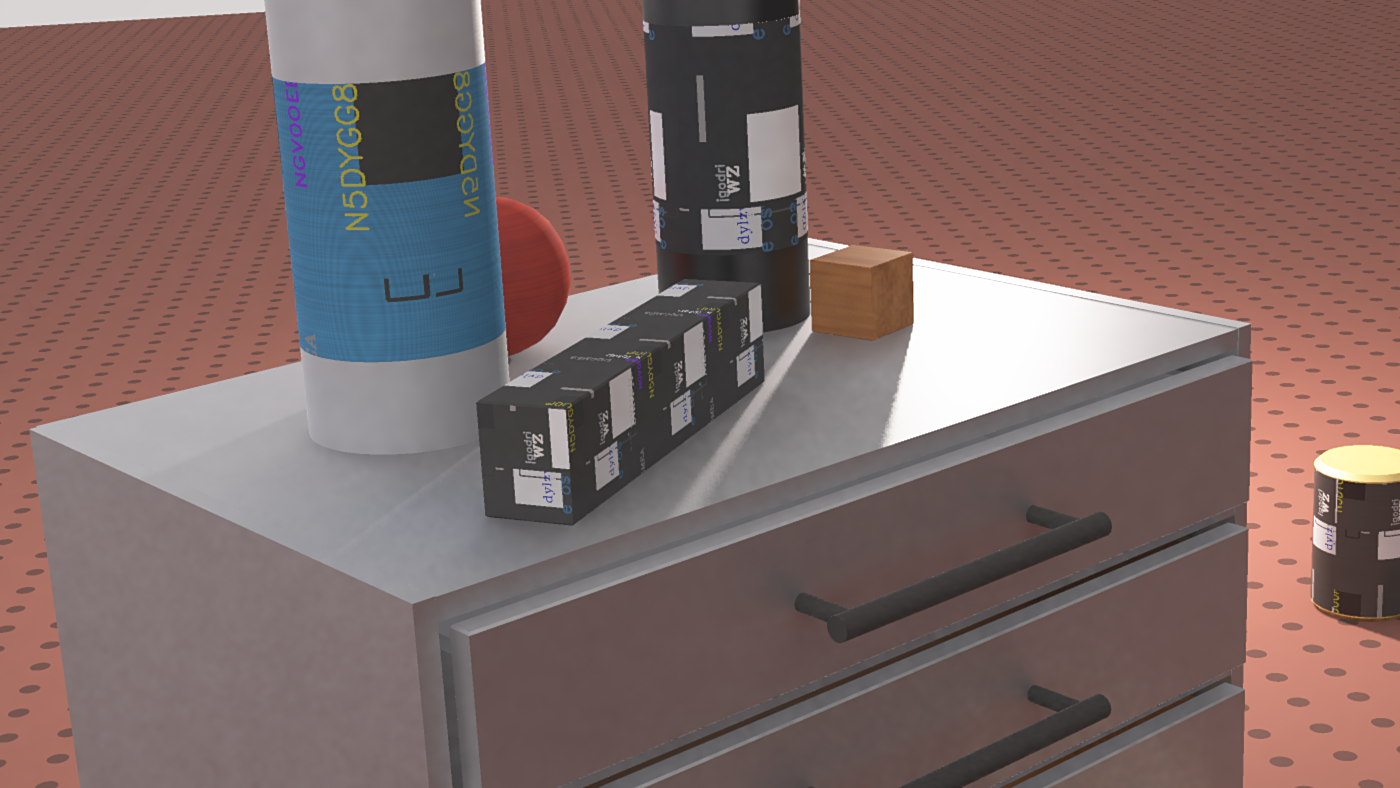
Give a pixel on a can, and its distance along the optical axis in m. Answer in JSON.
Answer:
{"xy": [1357, 533], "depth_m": 1.555}

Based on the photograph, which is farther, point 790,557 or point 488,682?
point 790,557

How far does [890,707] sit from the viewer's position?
3.008ft

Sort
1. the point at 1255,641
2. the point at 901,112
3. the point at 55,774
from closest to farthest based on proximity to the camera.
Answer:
the point at 55,774 → the point at 1255,641 → the point at 901,112

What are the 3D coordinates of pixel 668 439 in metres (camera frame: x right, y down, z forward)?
(-0.013, 0.019, 0.905)

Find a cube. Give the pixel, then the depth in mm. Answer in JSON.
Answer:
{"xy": [862, 292], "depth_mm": 1055}

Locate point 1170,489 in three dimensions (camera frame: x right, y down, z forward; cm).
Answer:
(21.5, 4.4, 101.6)

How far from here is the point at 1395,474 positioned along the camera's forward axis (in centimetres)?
154.4

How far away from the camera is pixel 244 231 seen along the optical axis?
306.7 centimetres

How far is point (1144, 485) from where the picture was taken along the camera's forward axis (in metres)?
1.003

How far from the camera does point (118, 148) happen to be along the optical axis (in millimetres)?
3783

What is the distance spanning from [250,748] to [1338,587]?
3.067 ft

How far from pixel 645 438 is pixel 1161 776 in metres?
0.337

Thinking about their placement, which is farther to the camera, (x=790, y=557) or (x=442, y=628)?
(x=442, y=628)

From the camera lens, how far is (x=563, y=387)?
2.762 feet

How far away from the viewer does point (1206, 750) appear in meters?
1.075

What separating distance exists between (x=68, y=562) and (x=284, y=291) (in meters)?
1.753

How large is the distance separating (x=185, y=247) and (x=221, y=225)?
0.137 meters

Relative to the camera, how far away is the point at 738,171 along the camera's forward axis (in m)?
1.059
